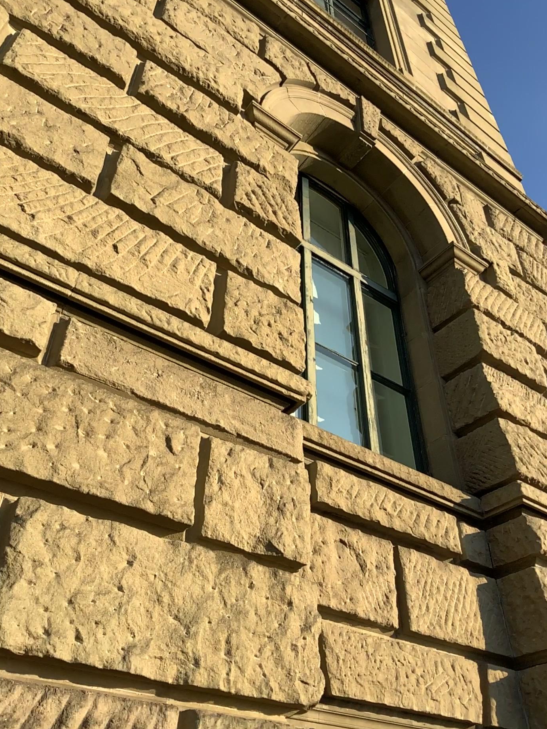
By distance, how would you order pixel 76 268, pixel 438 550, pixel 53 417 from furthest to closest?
pixel 438 550 > pixel 76 268 > pixel 53 417

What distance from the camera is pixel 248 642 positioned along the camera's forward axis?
7.08 ft

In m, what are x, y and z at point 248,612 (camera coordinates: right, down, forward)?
(-0.09, 0.87, 2.22)

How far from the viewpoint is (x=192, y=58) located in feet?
14.1

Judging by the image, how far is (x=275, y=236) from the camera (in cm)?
370

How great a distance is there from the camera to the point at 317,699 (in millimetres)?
2270

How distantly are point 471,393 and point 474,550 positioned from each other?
1.20 meters

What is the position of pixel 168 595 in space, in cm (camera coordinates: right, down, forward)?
(-34, 75, 207)

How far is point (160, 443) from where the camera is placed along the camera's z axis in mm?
2368

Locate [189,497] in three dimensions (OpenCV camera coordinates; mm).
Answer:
(-309, 489, 2335)

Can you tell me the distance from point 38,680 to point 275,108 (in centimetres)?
424

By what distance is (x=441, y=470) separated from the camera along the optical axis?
4.44 m

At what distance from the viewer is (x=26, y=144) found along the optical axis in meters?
2.80

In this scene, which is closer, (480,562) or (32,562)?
(32,562)

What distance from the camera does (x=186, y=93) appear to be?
398 centimetres

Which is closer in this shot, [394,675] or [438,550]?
[394,675]

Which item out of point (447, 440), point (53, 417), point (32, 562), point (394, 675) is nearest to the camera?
point (32, 562)

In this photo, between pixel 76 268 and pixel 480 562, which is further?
pixel 480 562

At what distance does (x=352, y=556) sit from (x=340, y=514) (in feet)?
0.69

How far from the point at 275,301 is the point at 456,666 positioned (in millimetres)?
2062

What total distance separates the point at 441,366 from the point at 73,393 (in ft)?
10.7

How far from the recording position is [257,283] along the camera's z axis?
336 cm

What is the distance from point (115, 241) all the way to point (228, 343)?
0.68 meters
